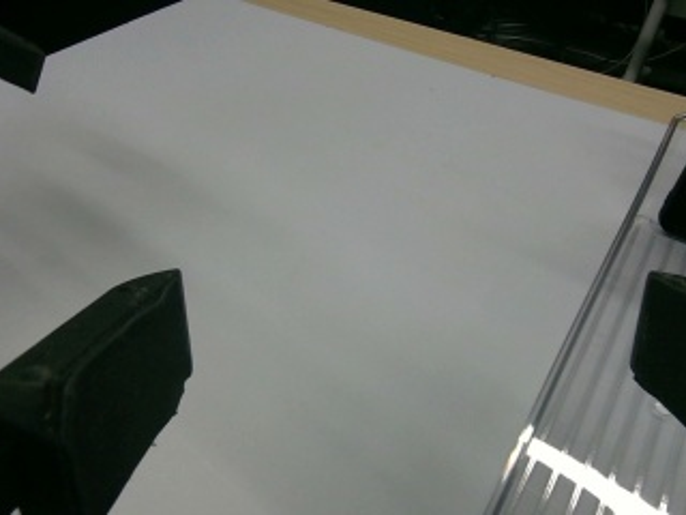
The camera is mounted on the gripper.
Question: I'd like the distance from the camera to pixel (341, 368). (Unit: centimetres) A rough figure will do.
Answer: Its depth is about 24 centimetres.

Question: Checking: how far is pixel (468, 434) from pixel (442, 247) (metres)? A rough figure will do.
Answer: Around 0.12 metres, point to point.

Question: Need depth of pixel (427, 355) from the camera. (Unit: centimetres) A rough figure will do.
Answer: Approximately 24 centimetres.

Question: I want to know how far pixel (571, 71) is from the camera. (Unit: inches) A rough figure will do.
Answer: Roughly 18 inches from the viewpoint.

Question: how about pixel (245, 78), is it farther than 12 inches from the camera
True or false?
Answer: True.

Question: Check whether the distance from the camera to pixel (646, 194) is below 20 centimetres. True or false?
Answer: False.

